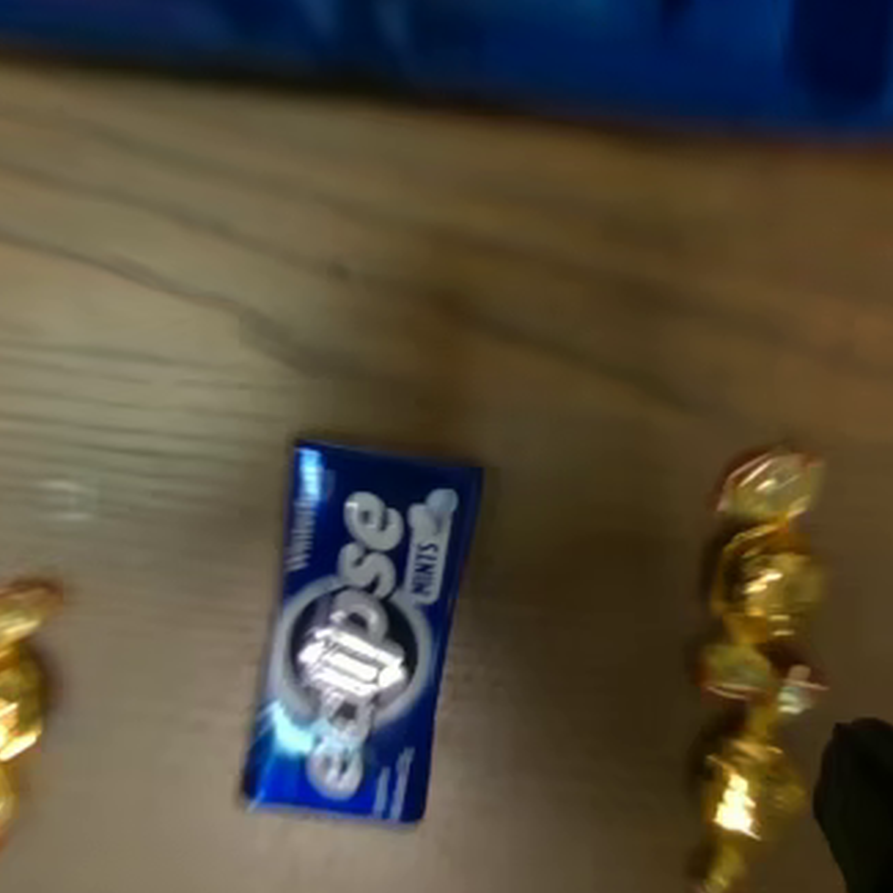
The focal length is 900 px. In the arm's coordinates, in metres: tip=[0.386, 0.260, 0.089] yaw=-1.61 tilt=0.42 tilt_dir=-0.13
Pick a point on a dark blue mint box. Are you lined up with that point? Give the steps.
Dark blue mint box: pixel (380, 506)
Spot straight below the gripper: (398, 572)
Offset right in the image ≈ -0.004 m
Offset up in the image ≈ 0.013 m
Image right, in the arm's axes = (cos(yaw), sin(yaw)) = (cos(-1.61), sin(-1.61)) = (-0.039, -0.999)
Image up, in the arm's axes = (-sin(yaw), cos(yaw)) = (0.999, -0.039)
Move = offset right × image right + offset up × image up = -0.004 × (-0.039, -0.999) + 0.013 × (0.999, -0.039) = (0.013, 0.003) m
Goal = tip + move = (0.386, 0.260) + (0.013, 0.003) = (0.399, 0.263) m
Distance to move = √(0.013² + 0.003²) = 0.013 m
Lined up (within 0.02 m)? 0.013 < 0.02, so yes
